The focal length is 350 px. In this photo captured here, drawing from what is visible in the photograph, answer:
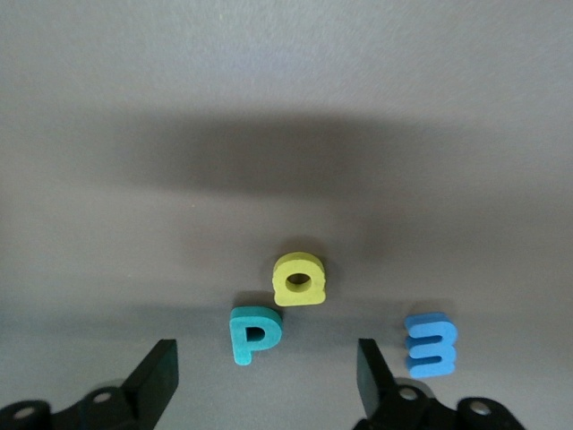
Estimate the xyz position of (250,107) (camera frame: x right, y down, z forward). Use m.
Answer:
(-0.015, -0.043, 0.134)

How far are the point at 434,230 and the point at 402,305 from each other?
42 millimetres

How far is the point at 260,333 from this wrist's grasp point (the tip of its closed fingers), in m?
0.011

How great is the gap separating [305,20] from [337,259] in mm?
98

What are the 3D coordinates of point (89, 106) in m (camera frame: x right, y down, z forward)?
(-0.077, -0.044, 0.133)

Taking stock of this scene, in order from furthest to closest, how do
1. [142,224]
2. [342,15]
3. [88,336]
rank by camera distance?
[88,336], [142,224], [342,15]

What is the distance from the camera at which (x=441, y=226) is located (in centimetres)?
15.5

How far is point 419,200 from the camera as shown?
0.491 feet

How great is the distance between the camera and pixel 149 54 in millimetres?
126

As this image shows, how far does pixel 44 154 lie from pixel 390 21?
0.144m

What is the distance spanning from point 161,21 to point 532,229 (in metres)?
0.176

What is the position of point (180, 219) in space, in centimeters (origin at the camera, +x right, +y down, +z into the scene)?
(-4.8, 0.0, 15.2)

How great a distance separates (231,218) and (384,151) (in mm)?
70

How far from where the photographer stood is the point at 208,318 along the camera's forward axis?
17.2 cm

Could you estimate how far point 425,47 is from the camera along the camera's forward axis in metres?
0.127

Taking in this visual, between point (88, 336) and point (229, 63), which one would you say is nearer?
point (229, 63)

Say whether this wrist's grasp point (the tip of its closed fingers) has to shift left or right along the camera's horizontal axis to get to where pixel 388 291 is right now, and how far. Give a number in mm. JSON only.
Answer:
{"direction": "right", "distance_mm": 58}

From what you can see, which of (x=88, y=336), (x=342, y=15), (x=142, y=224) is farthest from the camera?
(x=88, y=336)

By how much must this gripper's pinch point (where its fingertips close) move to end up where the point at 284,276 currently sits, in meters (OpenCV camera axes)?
(0.008, -0.036, -0.008)

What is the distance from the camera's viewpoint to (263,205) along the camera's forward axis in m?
0.150

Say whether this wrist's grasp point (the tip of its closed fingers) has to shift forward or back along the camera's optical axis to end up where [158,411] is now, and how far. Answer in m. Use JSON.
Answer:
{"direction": "back", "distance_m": 0.033}

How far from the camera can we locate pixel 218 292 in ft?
0.546

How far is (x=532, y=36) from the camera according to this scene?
4.95 inches

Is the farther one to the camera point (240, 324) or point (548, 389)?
point (548, 389)

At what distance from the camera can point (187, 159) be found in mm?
141

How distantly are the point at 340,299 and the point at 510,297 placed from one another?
85mm
